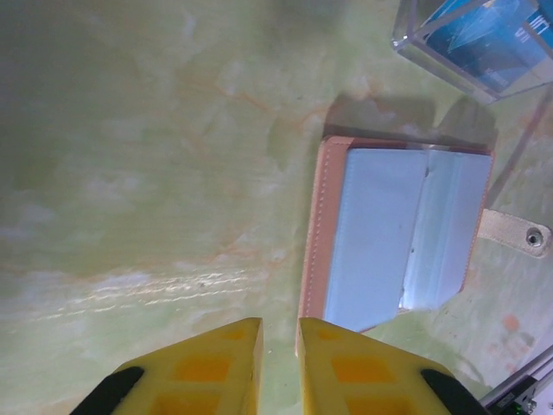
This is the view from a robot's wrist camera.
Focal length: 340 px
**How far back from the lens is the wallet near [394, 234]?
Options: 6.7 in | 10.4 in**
6.7 in

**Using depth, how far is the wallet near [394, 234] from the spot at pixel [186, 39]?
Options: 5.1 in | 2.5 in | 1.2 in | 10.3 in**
5.1 in

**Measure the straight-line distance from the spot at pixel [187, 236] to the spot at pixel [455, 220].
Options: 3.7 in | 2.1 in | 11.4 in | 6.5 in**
6.5 in

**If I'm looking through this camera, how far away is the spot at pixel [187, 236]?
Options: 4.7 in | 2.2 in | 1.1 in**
4.7 in

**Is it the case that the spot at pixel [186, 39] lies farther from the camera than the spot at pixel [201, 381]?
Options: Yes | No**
Yes

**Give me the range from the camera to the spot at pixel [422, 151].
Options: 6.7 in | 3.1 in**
6.7 in

